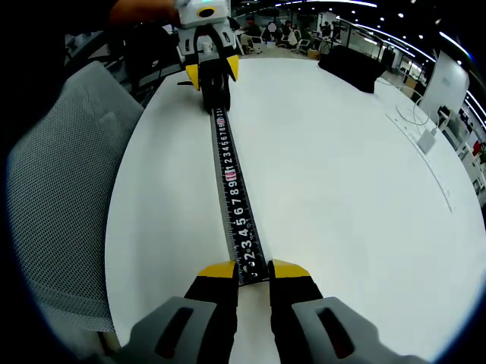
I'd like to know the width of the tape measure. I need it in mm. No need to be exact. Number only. 27
